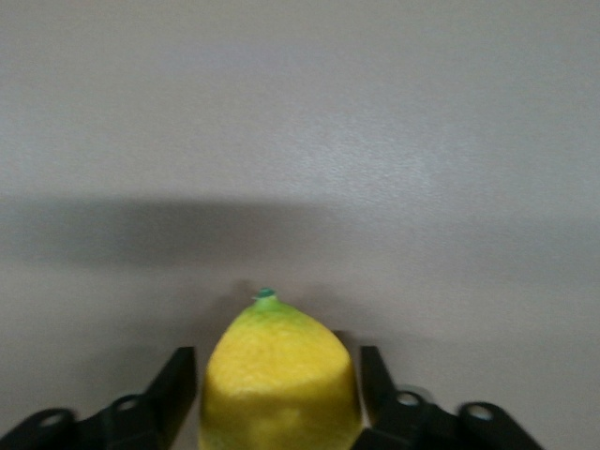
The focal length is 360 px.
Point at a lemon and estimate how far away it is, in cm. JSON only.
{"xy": [279, 386], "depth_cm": 11.6}
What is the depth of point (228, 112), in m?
0.152
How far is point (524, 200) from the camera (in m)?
0.161
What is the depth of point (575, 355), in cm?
16.8
